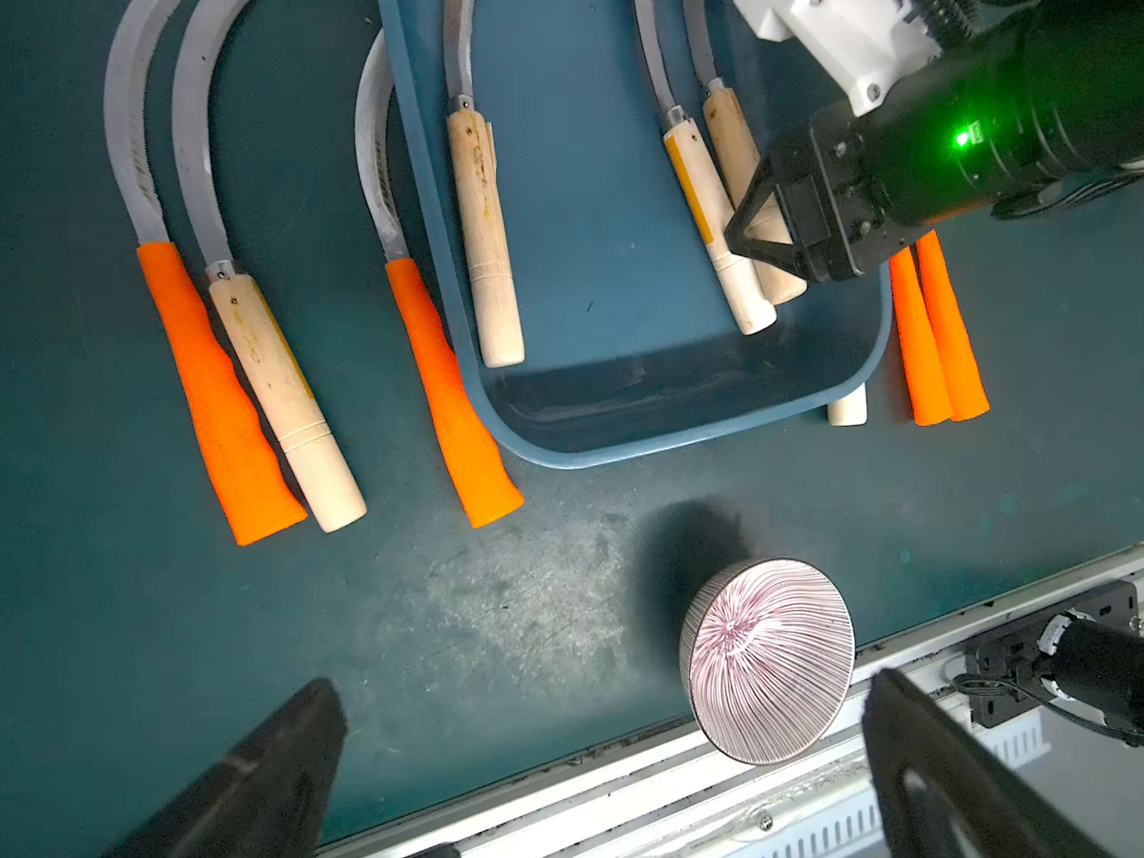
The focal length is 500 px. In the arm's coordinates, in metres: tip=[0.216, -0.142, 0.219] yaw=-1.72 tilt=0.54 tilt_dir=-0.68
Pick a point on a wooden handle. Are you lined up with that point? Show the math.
Wooden handle: pixel (272, 370)
Spot straight below the gripper: (482, 524)
Gap right in the image ≈ -0.103 m
Gap up in the image ≈ 0.080 m
Image right, in the arm's axes = (cos(yaw), sin(yaw)) = (cos(-1.72), sin(-1.72)) = (-0.149, -0.989)
Image up, in the arm's axes = (-sin(yaw), cos(yaw)) = (0.989, -0.149)
Move = gap right × image right + gap up × image up = -0.103 × (-0.149, -0.989) + 0.080 × (0.989, -0.149) = (0.094, 0.090) m
New position = tip + move = (0.216, -0.142) + (0.094, 0.090) = (0.310, -0.052) m
Distance to move = √(0.094² + 0.090²) = 0.130 m
Lined up (within 0.02 m)? 0.130 ≥ 0.02, so no
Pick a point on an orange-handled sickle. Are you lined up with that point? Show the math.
Orange-handled sickle: pixel (952, 337)
Spot straight below the gripper: (482, 524)
Gap right in the image ≈ 0.339 m
Gap up in the image ≈ 0.116 m
Image right, in the arm's axes = (cos(yaw), sin(yaw)) = (cos(-1.72), sin(-1.72)) = (-0.149, -0.989)
Image up, in the arm's axes = (-sin(yaw), cos(yaw)) = (0.989, -0.149)
Move = gap right × image right + gap up × image up = 0.339 × (-0.149, -0.989) + 0.116 × (0.989, -0.149) = (0.064, -0.353) m
New position = tip + move = (0.216, -0.142) + (0.064, -0.353) = (0.280, -0.495) m
Distance to move = √(0.064² + (-0.353)²) = 0.359 m
Lined up (within 0.02 m)? 0.359 ≥ 0.02, so no
